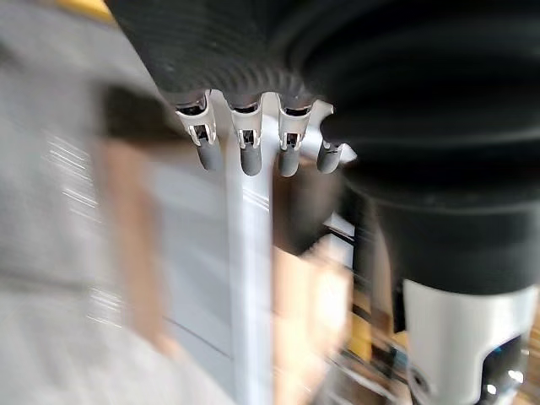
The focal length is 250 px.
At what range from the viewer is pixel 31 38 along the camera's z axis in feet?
1.543

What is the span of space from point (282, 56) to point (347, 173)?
0.037 m

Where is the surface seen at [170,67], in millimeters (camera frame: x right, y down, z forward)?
(-35, -47, 83)

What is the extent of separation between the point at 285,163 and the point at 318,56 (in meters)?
0.113

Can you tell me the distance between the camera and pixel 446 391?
7.0 centimetres

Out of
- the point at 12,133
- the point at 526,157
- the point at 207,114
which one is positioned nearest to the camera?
the point at 526,157

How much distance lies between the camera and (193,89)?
9.6cm

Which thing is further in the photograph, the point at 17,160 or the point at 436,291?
the point at 17,160

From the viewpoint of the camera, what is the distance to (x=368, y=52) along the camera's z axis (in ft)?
0.167

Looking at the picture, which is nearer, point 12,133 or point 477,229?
point 477,229

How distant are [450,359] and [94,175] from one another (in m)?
0.733

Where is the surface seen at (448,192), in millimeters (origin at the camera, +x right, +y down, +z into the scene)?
(34, -4, 50)

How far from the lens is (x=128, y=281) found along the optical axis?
2.331ft

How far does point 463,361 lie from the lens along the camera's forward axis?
0.065m

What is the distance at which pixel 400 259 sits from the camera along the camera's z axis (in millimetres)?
67

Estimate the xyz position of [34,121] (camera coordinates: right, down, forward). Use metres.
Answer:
(-0.483, -0.178, 0.496)

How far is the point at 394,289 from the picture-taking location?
0.247ft

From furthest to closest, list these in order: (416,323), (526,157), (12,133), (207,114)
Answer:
(12,133)
(207,114)
(416,323)
(526,157)

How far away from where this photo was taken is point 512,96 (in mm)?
42

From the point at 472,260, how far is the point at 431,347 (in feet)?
0.102

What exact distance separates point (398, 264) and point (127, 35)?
0.099 m

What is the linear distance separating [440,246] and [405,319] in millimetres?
30

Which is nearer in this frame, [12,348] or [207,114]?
[207,114]
